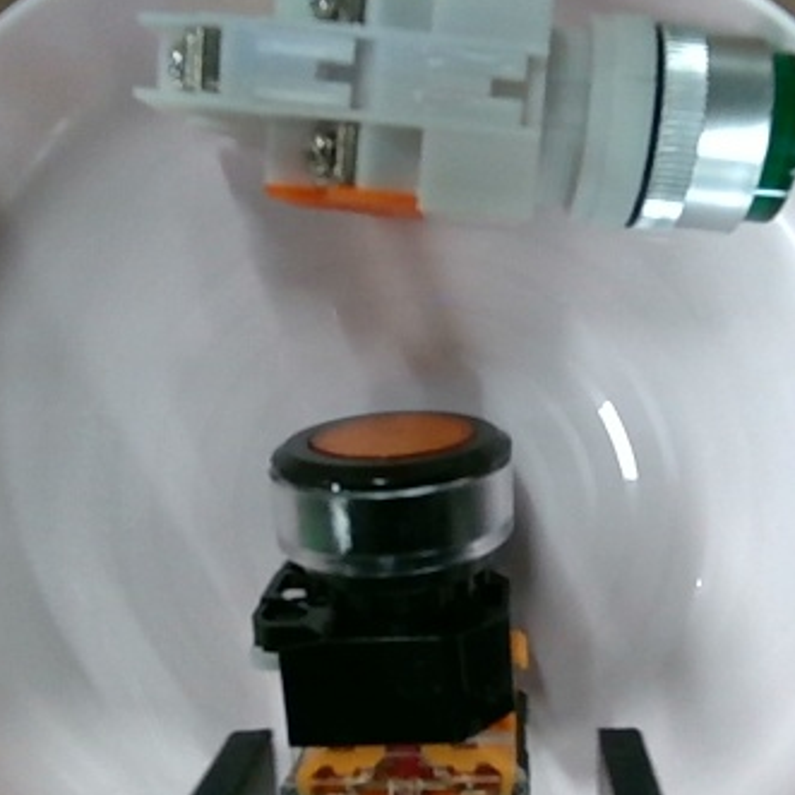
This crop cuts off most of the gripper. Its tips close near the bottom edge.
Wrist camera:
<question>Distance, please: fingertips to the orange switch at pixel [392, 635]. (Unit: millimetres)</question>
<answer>Approximately 48 millimetres.</answer>
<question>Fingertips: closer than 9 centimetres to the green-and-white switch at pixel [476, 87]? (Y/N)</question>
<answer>N.</answer>
